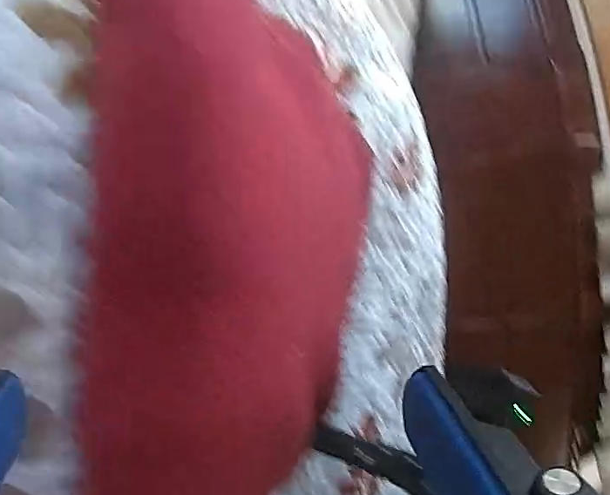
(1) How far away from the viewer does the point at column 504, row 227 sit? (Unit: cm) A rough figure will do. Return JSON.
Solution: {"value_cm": 106}
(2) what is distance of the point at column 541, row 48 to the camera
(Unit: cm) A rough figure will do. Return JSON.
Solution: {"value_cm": 106}
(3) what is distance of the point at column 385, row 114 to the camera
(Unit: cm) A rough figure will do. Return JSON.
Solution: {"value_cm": 55}
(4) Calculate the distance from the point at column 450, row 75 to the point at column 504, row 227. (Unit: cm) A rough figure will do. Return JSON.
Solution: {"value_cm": 34}
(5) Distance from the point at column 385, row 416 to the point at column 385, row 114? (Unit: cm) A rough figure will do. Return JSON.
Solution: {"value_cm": 33}
